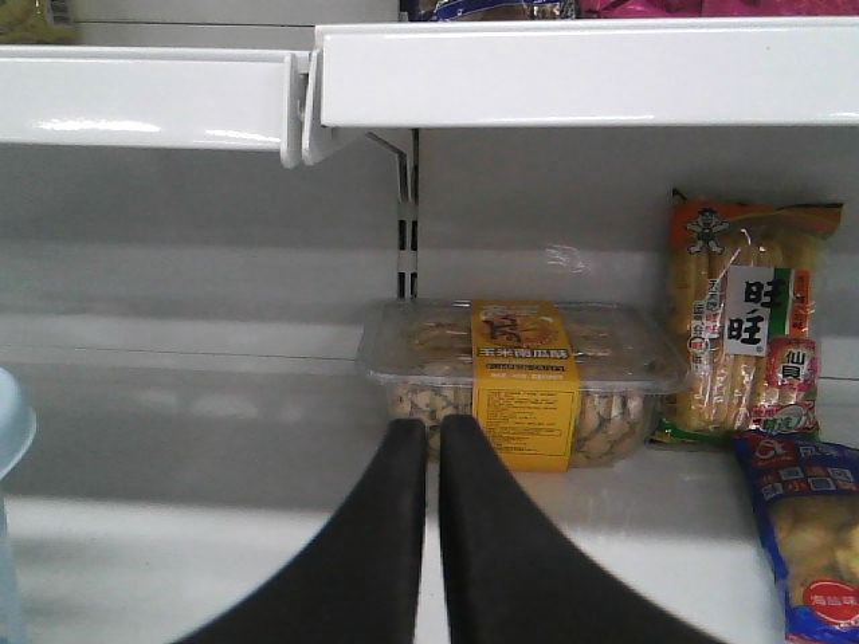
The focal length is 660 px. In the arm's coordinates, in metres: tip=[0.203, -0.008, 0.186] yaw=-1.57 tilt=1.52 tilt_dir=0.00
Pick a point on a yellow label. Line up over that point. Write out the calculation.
Yellow label: pixel (524, 376)
Going straight down, the gripper lands: below the image
Gap right in the image ≈ 0.069 m
Gap up in the image ≈ 0.294 m
Image right, in the arm's axes = (cos(yaw), sin(yaw)) = (cos(-1.57), sin(-1.57)) = (0.001, -1.000)
Image up, in the arm's axes = (-sin(yaw), cos(yaw)) = (1.000, 0.001)
Move = gap right * image right + gap up * image up = 0.069 * (0.001, -1.000) + 0.294 * (1.000, 0.001) = (0.294, -0.069) m
Goal = tip + move = (0.203, -0.008) + (0.294, -0.069) = (0.497, -0.077) m
Distance to move = sqrt(0.294^2 + (-0.069)^2) = 0.302 m
Lined up before moving (within 0.02 m)? 0.302 >= 0.02, so no
